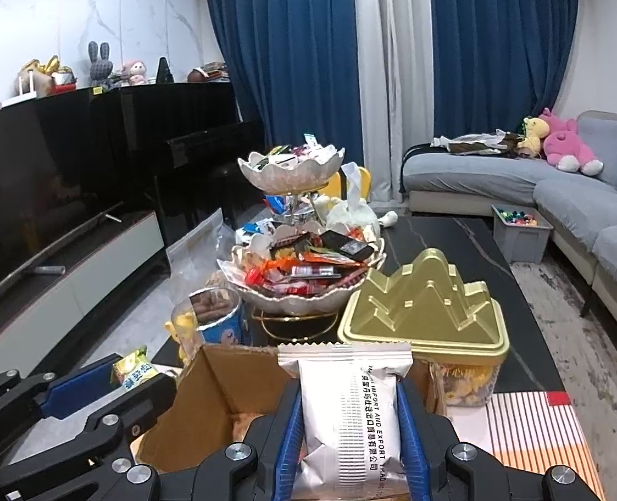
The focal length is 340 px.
What's the range from the camera to the surface at [237, 308]? In metres, please.
It's 0.407 m away.

Is the dark worktop near [460, 248] out past 0.4 m from the camera?
Yes

depth from camera for the surface at [478, 145]
In metres, please.
Its depth is about 1.795 m.

Which is farther out, the surface at [519, 43] or the surface at [333, 396]?
The farther one is the surface at [519, 43].

How far is the surface at [196, 373] to the dark worktop near [460, 248]? In metres, please.
Estimated: 0.711 m.

Estimate the camera's range to the surface at [196, 373]. In metres, please.
About 0.308 m from the camera.

